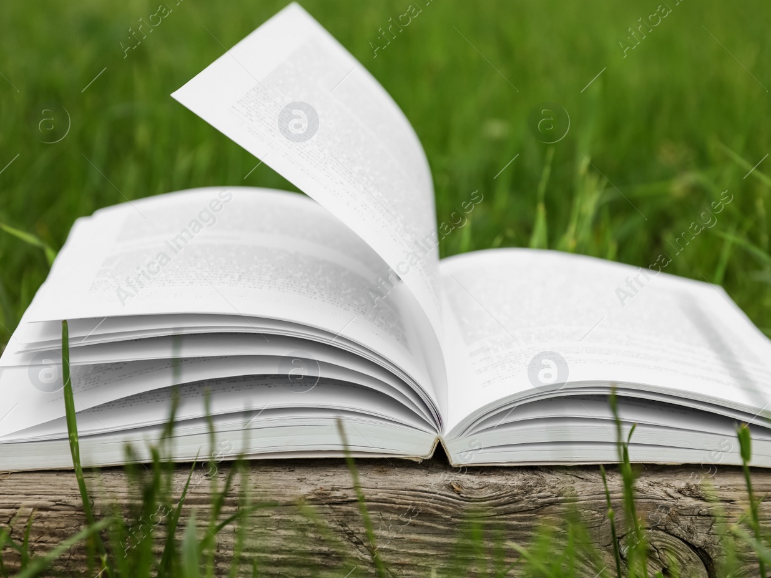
[INFO] depth at the turning page at (330, 141): 0.309 metres
[INFO] the turning page at (330, 141)–the open book at (373, 318) distance: 0.057 metres
